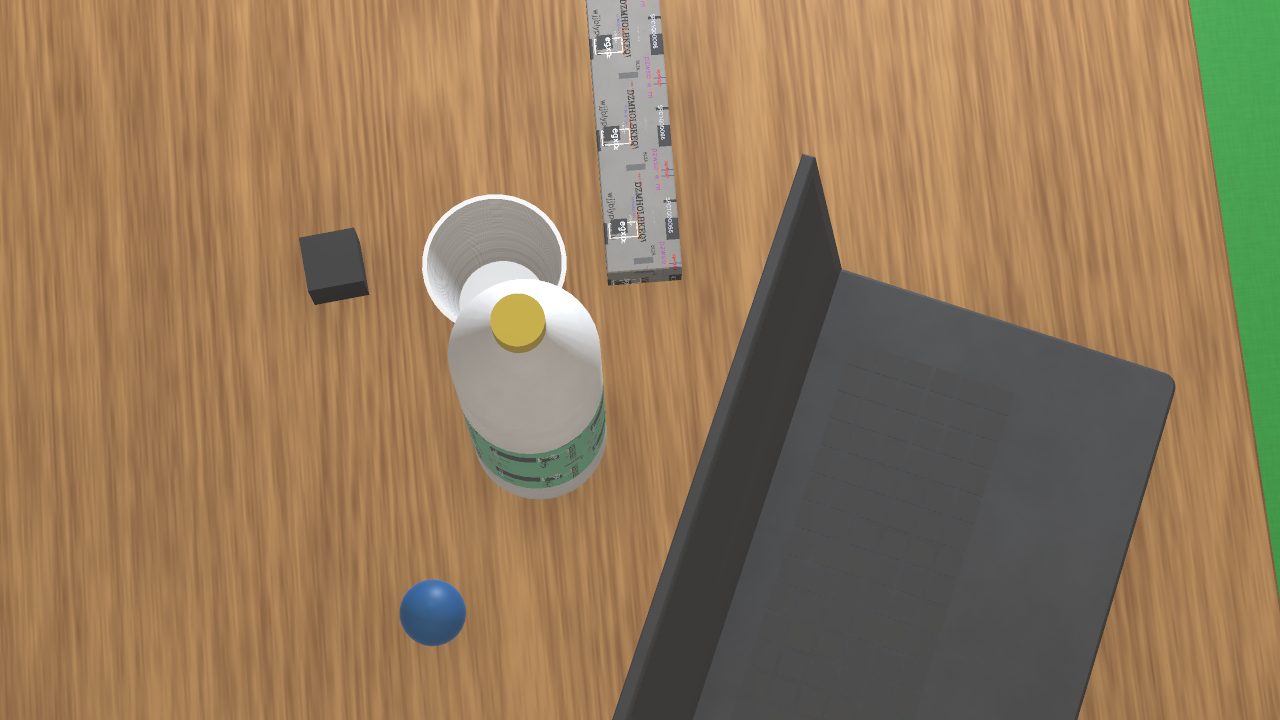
> What's the difference between how far the cube at pixel (334, 266) is and how far the bottle at pixel (530, 387) is from the camera? Roughly is fine. Don't use digits.
Twenty-five centimetres
> Determine whether the cup at pixel (489, 250) is located at a distance greater than 400 centimetres from the camera.
No
> Please determine how far apart the ball at pixel (432, 612) and the spot at (814, 656) are. Roughly is fine. Don't use digits.
Twenty-five centimetres
> The spot at (979, 575) — depth? Roughly is fine. Don't use digits.
One hundred seventy-two centimetres
> Find the depth of the spot at (903, 475). Roughly is fine. Don't use digits.
One hundred seventy-four centimetres
> What distance separates the bottle at pixel (530, 387) from the spot at (794, 332)? Roughly is fine. Don't use digits.
Twenty-three centimetres
> how far away is the ball at pixel (432, 612) from the camera in this shot
Roughly is fine. Don't use digits.
One hundred sixty-nine centimetres
